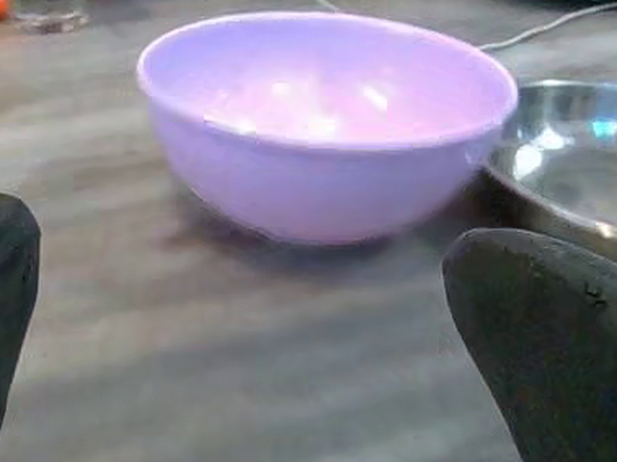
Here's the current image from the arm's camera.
What's the actual width across the lilac bowl?
11.7 centimeters
camera to the lilac bowl distance pls
30.7 centimeters
